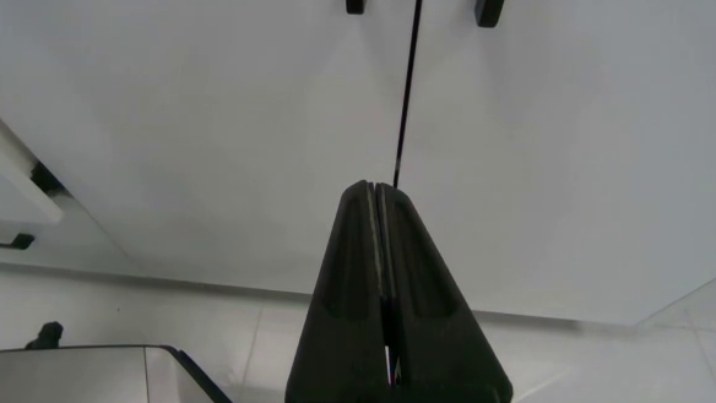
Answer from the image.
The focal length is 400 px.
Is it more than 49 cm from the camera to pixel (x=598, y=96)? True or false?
False.
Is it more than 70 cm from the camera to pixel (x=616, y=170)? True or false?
False.
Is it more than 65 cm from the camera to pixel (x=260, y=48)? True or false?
False.
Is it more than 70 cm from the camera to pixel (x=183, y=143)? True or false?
False.
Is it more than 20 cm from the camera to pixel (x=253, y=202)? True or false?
True.
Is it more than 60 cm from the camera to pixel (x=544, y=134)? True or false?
False.
